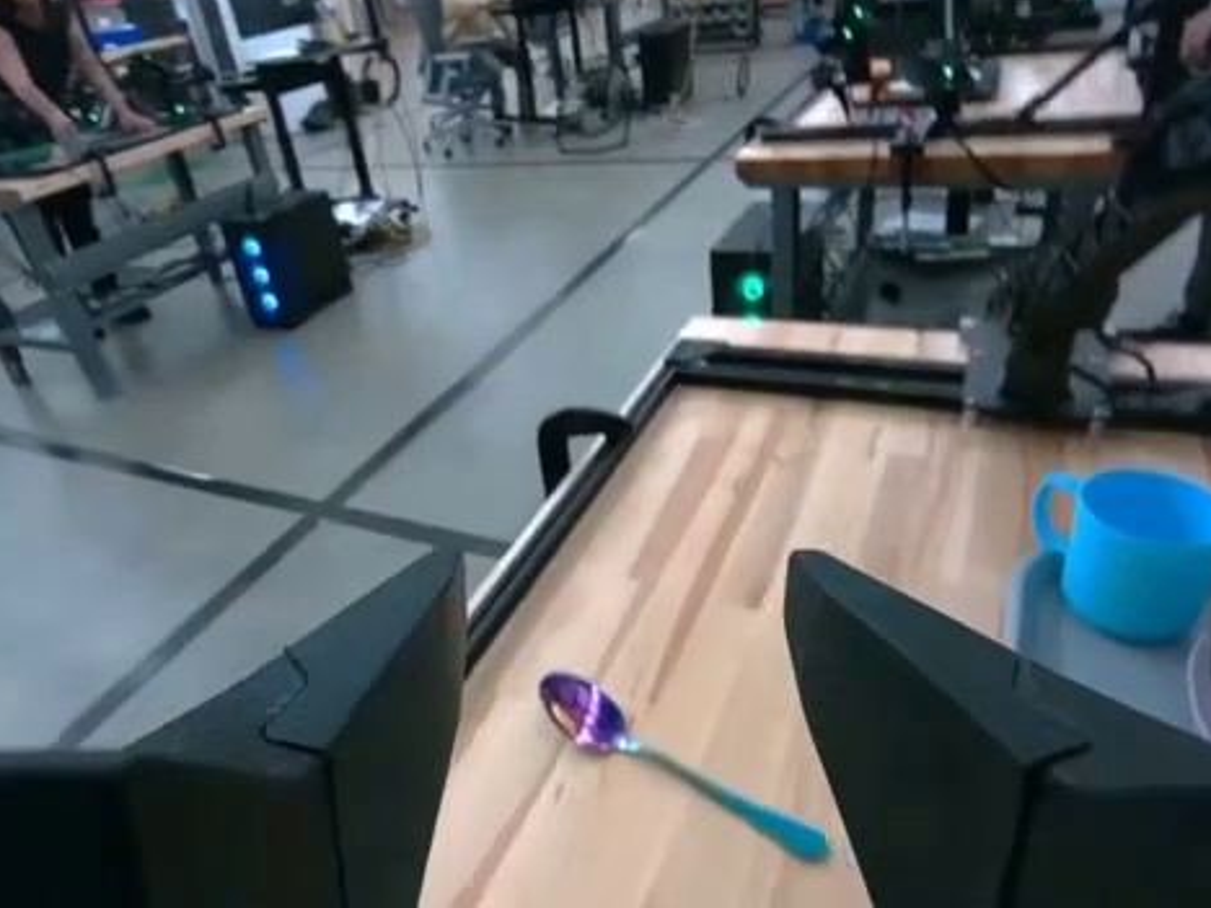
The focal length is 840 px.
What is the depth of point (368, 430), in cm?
274.8
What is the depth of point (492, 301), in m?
3.548
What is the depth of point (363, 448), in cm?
265.1
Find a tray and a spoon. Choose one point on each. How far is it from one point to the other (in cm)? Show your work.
Tray: pixel (1157, 679), depth ≈ 53.5 cm
Spoon: pixel (583, 710), depth ≈ 55.8 cm
Gap in the image plane ≈ 37.1 cm
Depth gap = 55.8 - 53.5 = 2.3 cm
Distance = √(gap in the image plane² + depth gap²) = √(37.1² + 2.3²) = 37.2 cm
